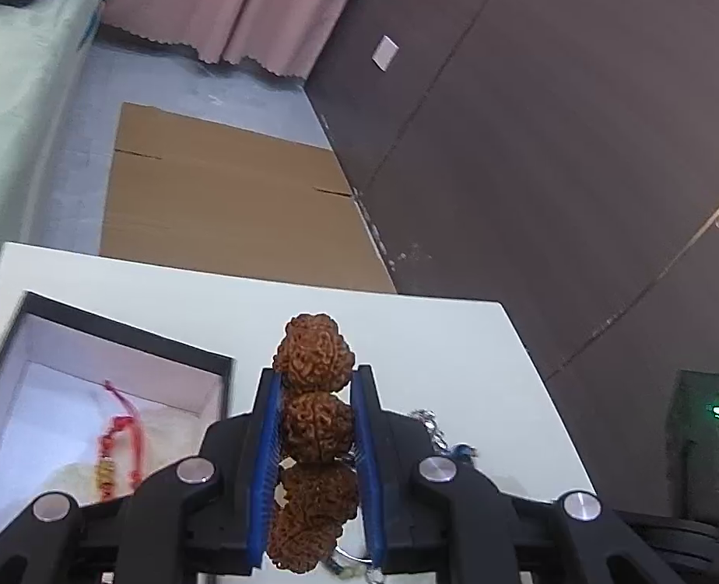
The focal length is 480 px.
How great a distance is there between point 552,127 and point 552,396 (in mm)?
506

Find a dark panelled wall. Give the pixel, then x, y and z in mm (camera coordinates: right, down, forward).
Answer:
(588,112), at (432, -321, 769)

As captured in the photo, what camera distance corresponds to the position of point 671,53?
616mm

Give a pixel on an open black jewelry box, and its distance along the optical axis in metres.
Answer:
(177, 358), 0.212 metres

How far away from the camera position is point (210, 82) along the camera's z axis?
1.474m

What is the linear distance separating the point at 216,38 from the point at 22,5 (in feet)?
3.520

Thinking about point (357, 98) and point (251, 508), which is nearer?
point (251, 508)

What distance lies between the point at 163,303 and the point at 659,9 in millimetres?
906

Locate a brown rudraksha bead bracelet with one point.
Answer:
(312,415)

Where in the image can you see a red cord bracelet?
[127,436]

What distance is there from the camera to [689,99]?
597 millimetres

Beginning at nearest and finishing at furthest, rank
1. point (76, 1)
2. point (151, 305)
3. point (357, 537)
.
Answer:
point (357, 537) < point (151, 305) < point (76, 1)

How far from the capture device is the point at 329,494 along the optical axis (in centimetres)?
11.8

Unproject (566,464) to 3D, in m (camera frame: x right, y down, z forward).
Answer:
(0.185, 0.154, 0.377)

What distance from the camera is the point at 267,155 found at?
1.327 m

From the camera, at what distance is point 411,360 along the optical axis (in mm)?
372

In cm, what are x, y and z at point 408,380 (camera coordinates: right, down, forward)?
(3.8, 6.7, 35.6)

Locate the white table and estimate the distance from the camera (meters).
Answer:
(440, 346), 0.400 meters

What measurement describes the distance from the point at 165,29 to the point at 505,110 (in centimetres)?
117.3

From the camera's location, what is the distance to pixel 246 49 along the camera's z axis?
151.6 cm

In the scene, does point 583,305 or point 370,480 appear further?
point 583,305

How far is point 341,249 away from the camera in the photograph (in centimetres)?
120.5
